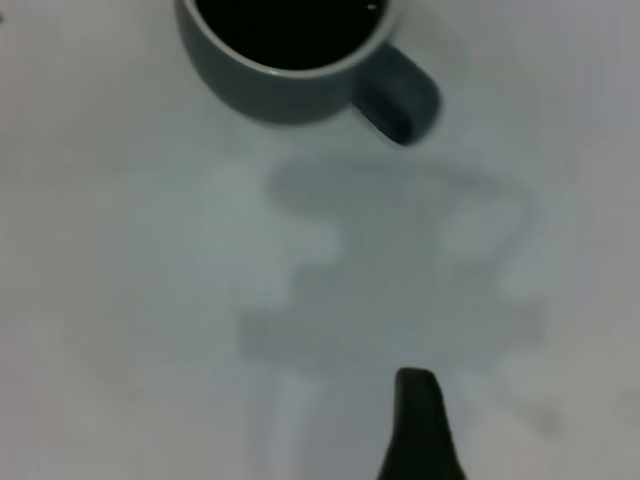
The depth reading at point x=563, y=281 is 33.4 centimeters.
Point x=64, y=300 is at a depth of 30.1 centimeters.
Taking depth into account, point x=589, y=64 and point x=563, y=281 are 11.9 centimeters apart.
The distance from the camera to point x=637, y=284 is 34.0 centimeters.
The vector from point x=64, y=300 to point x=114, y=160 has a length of 7.3 centimeters.
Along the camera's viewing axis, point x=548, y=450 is 33.6 centimeters out.
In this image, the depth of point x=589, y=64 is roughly 33.4 centimeters.
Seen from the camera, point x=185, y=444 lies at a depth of 31.1 centimeters.
